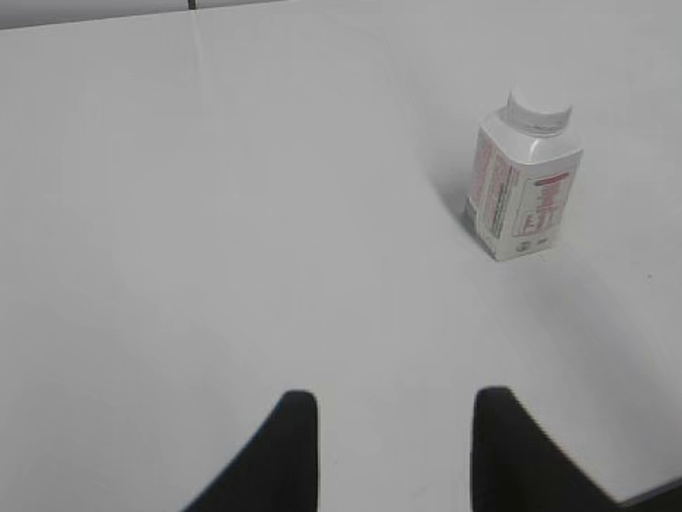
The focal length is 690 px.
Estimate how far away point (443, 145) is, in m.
0.533
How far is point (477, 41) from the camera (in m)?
0.643
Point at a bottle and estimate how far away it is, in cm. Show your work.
Pixel: (528, 193)
Opposite edges: (473, 166), (569, 194)
Size in pixels = sqrt((569 - 473)**2 + (194 - 166)**2) = 100 px
True size ~ 6.1 cm
Depth = focal length * true size / size in pixels = 690 * 6.1 / 100 = 42.1 cm
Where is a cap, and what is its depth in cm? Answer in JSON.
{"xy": [539, 110], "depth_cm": 38.3}
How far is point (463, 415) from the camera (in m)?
0.372
